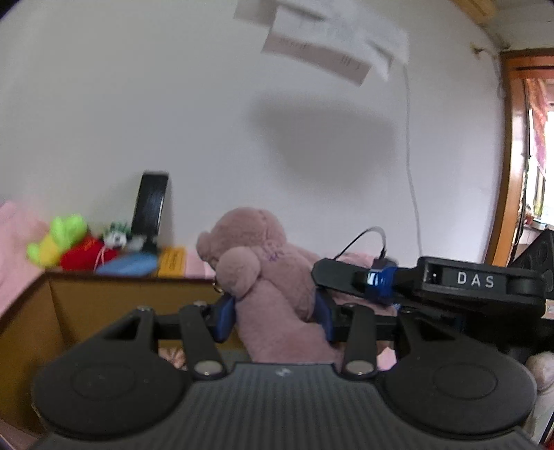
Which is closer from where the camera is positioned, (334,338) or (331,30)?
(334,338)

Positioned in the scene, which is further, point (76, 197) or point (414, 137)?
point (414, 137)

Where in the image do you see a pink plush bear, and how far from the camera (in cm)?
(267, 277), 13.4 cm

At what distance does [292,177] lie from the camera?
692 millimetres

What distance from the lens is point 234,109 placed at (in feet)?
1.97

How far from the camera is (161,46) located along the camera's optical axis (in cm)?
48.8

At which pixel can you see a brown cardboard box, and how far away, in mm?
(104, 301), 238 mm

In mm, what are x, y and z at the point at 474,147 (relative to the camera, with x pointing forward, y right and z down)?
(906, 869, -374)

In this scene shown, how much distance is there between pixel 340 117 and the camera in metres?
0.69

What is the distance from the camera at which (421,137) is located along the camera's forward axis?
79.6 centimetres

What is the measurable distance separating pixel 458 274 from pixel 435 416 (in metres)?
0.09

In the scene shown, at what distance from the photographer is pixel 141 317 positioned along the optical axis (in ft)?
0.27

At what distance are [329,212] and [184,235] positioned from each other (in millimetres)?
417

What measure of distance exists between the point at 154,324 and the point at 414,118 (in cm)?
95.0

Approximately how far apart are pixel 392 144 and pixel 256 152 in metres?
0.45

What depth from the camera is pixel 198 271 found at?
1.752ft

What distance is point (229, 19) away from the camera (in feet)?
1.70

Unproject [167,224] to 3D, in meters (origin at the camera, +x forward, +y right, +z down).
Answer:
(0.620, -0.305, -0.010)

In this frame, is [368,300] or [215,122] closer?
[368,300]
